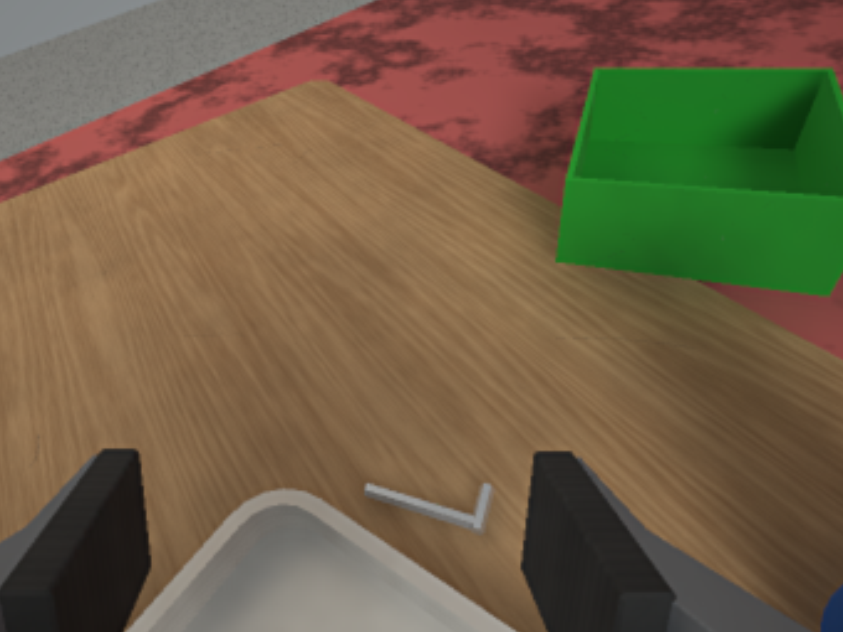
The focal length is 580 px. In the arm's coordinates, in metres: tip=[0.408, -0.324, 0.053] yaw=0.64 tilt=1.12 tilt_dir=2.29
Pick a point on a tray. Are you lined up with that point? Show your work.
Tray: at (717, 149)
Where the gripper would land if lowered vertically: (376, 630)
Error right in the image ≈ 0.172 m
Error up in the image ≈ 0.200 m
Image right, in the arm's axes = (cos(yaw), sin(yaw)) = (cos(0.64), sin(0.64)) = (0.802, 0.597)
Image up, in the arm's axes = (-sin(yaw), cos(yaw)) = (-0.597, 0.802)
Move = error right * image right + error up * image up = 0.172 * (0.802, 0.597) + 0.200 * (-0.597, 0.802) = (0.019, 0.263) m
Goal = tip + move = (0.408, -0.324) + (0.019, 0.263) = (0.427, -0.061) m
Distance to move = sqrt(0.019^2 + 0.263^2) = 0.264 m
Lined up (within 0.02 m)? 0.264 >= 0.02, so no
